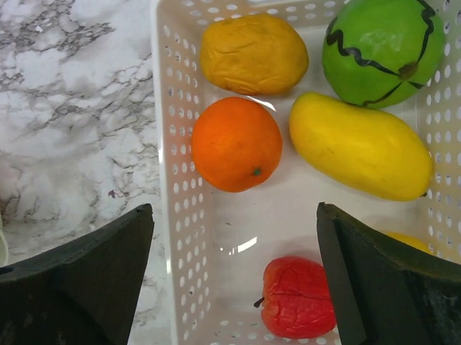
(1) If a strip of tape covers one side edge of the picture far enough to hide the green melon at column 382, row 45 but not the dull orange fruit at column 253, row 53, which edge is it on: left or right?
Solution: right
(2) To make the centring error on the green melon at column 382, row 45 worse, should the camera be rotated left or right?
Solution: left
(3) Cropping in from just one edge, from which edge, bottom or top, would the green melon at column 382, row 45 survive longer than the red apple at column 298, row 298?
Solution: bottom
